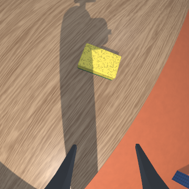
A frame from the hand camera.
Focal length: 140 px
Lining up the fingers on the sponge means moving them 1.4 cm to the left and 1.8 cm up.
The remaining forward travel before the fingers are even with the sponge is 27.4 cm.
